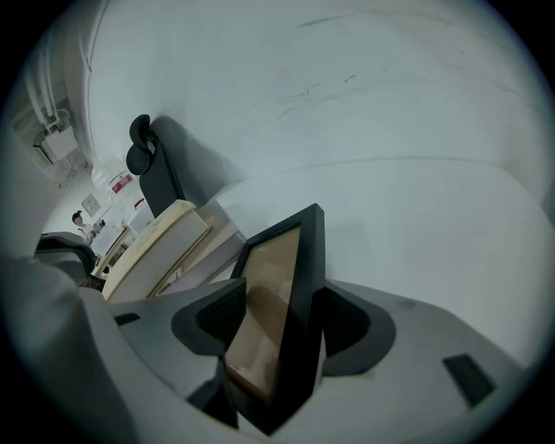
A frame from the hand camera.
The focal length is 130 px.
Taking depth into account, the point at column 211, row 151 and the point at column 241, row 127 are 15.2 cm apart.
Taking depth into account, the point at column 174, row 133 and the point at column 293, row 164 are 45.3 cm apart.
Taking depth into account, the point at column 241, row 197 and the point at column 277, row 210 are 13.6 cm apart.
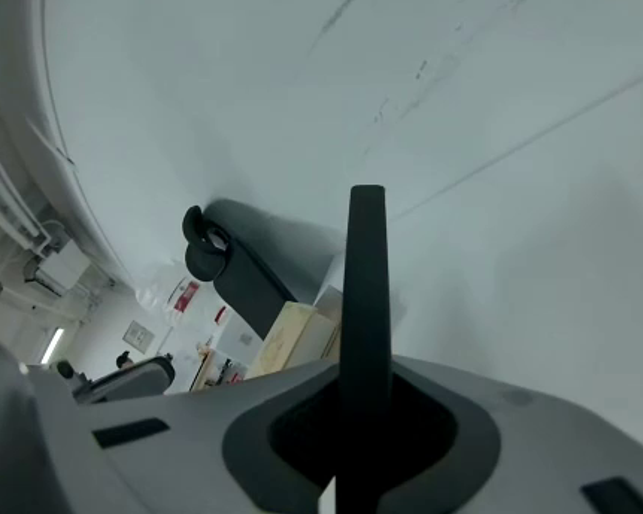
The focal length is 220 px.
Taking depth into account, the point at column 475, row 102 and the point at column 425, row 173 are 13.6 cm apart.
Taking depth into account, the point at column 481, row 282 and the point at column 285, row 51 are 40.8 cm apart.
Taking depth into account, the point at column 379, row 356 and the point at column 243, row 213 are 61.7 cm apart.
